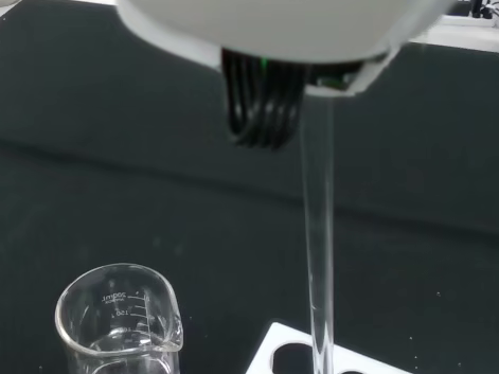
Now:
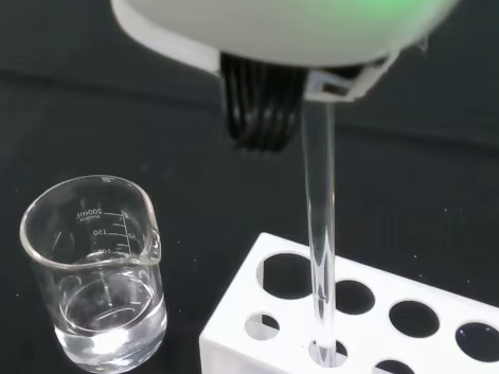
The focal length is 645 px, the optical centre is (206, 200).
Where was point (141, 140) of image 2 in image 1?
[154, 215]
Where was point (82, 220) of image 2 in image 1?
[107, 303]
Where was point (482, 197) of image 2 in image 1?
[471, 281]
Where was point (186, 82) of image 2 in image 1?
[196, 158]
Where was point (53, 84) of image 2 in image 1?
[71, 157]
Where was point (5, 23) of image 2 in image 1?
[25, 96]
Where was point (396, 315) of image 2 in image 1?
out of view
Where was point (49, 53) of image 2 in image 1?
[67, 127]
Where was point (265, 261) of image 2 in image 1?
[276, 350]
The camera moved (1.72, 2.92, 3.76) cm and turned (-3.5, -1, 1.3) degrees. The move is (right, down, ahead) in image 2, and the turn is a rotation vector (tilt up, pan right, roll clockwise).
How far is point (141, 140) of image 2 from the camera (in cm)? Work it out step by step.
Match in image 1: (154, 215)
Lens distortion: small
Without the rotation = (154, 215) rotated by (3.5, 1, -1.3) degrees = (165, 177)
Shift in y = 177 - 140 = 37 px
Pixels from centre = 177 - 200 = -23 px
Depth = (focal length * move down - pixels from centre * move ahead) / shift = (645 * 2.92 - (-23) * 3.76) / 37 = (1883.4 - (-86.48)) / 37 = 1969.88 / 37 = 53.2 cm
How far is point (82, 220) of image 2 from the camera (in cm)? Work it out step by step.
Match in image 1: (107, 303)
Lens distortion: small
Without the rotation = (107, 303) rotated by (3.5, 1, -1.3) degrees = (121, 265)
Shift in y = 265 - 220 = 45 px
Pixels from centre = 265 - 200 = 65 px
Depth = (focal length * move down - pixels from centre * move ahead) / shift = (645 * 2.92 - 65 * 3.76) / 45 = (1883.4 - 244.4) / 45 = 1639 / 45 = 36.4 cm
